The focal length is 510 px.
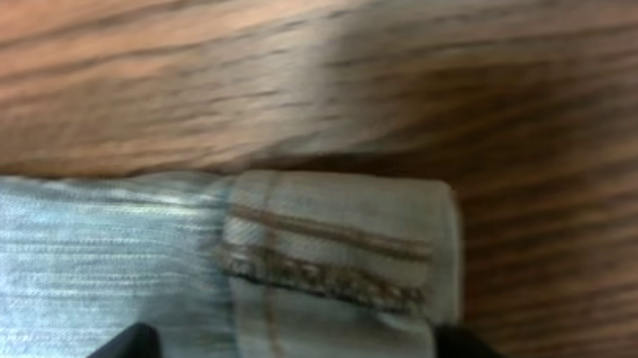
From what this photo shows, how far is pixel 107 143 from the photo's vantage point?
0.101 m

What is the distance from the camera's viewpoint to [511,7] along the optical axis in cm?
8.4

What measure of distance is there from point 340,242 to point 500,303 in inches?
1.37

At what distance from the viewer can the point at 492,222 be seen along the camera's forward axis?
9.3 centimetres

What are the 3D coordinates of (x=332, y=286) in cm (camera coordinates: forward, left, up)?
(8.6, -0.2, -1.8)

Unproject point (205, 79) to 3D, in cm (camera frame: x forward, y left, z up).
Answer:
(9.4, 2.1, 1.9)

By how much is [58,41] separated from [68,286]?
0.049 meters

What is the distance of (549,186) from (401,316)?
0.112 ft

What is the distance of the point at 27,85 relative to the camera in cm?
10.0

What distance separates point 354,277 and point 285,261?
12 millimetres

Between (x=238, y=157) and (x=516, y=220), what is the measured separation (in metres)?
0.052

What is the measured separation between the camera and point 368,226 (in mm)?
84

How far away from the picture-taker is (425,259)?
84mm

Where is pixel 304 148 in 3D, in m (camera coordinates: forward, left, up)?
(0.095, 0.003, 0.006)

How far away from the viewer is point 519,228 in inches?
3.63

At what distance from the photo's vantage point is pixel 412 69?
0.088 metres

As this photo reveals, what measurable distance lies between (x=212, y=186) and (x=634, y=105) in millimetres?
73

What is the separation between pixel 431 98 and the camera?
8.9cm
